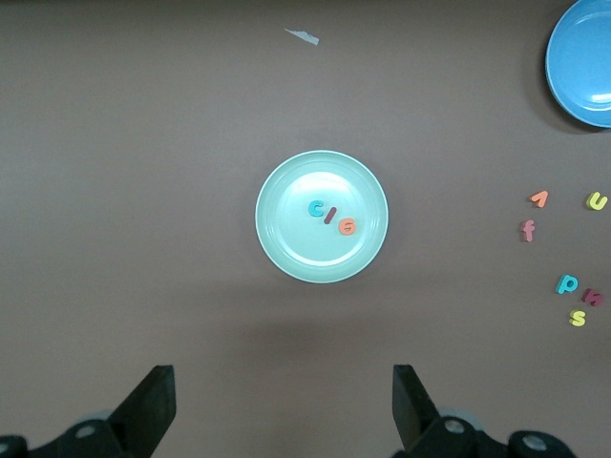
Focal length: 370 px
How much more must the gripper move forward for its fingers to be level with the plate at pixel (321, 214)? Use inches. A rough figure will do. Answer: Roughly 16 in.
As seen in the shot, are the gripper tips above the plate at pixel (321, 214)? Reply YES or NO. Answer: NO.
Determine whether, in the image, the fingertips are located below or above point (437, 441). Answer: Above.
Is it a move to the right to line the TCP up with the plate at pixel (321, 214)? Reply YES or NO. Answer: YES
